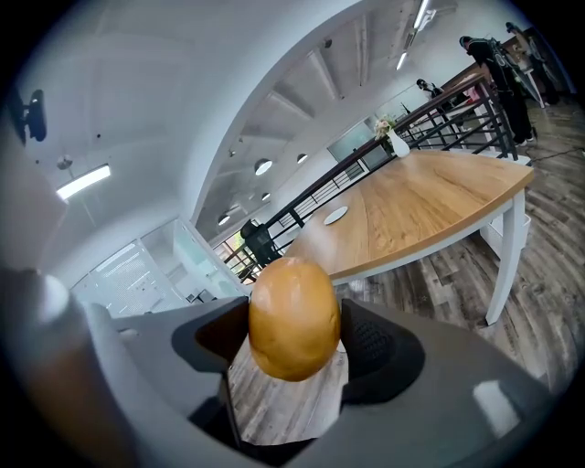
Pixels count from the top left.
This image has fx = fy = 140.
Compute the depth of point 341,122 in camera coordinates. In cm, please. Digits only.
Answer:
468.6
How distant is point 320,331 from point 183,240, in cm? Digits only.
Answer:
388.2
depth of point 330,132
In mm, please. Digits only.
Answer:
5074
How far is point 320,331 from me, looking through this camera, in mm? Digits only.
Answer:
75
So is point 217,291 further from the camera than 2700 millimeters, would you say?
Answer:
yes
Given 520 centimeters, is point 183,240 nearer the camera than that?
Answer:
yes
